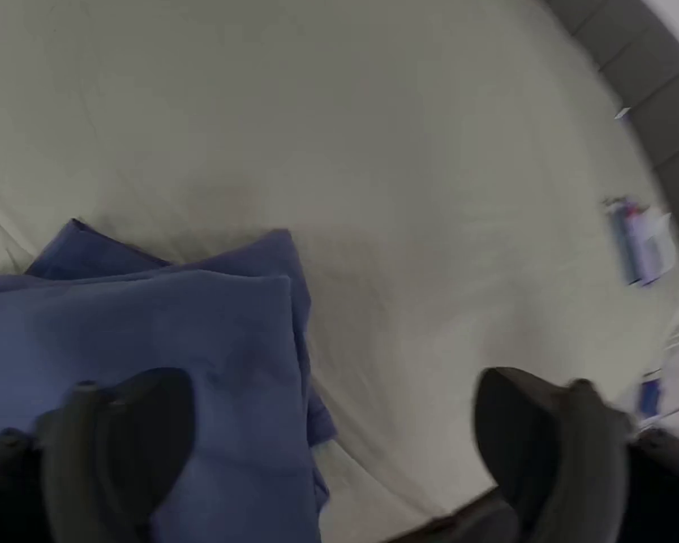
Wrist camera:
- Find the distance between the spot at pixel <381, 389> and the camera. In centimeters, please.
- 23.9 cm
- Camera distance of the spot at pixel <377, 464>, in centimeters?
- 22.2 cm
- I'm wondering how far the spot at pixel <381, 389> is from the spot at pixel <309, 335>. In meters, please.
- 0.072 m
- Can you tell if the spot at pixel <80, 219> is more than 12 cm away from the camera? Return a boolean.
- true
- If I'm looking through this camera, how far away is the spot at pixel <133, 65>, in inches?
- 8.3 in
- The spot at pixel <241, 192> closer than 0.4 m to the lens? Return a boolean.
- true
